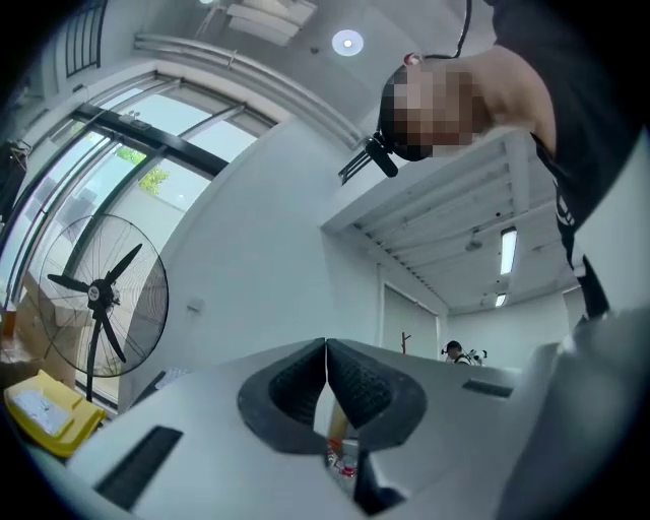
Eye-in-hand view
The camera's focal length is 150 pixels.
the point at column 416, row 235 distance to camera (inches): 92.8
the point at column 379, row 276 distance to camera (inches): 105.0
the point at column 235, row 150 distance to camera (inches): 82.4
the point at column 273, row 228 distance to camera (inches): 66.4
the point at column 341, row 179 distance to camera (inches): 113.7
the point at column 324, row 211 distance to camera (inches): 85.1
